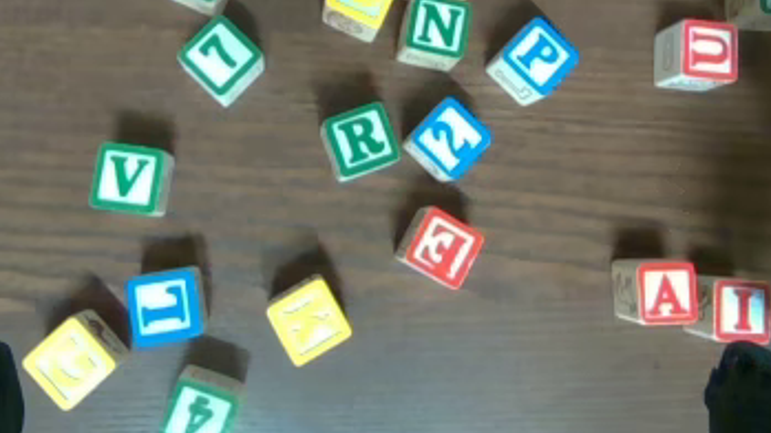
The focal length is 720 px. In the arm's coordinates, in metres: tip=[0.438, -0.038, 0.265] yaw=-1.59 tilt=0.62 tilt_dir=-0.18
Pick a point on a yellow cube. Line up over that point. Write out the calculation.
Yellow cube: pixel (305, 317)
Going straight down, the gripper lands at: (294, 285)
Offset right in the picture: about 0.006 m
Offset up in the picture: about -0.014 m
Picture right, in the arm's axes = (cos(yaw), sin(yaw)) = (cos(-1.59), sin(-1.59)) = (-0.019, -1.000)
Picture up, in the arm's axes = (-sin(yaw), cos(yaw)) = (1.000, -0.019)
Move = offset right * picture right + offset up * picture up = 0.006 * (-0.019, -1.000) + (-0.014) * (1.000, -0.019) = (-0.014, -0.006) m
Target = tip + move = (0.438, -0.038) + (-0.014, -0.006) = (0.424, -0.044) m
Length of the move = sqrt((-0.014)^2 + (-0.006)^2) = 0.015 m
Lined up before moving (within 0.02 m)? 0.015 < 0.02, so yes
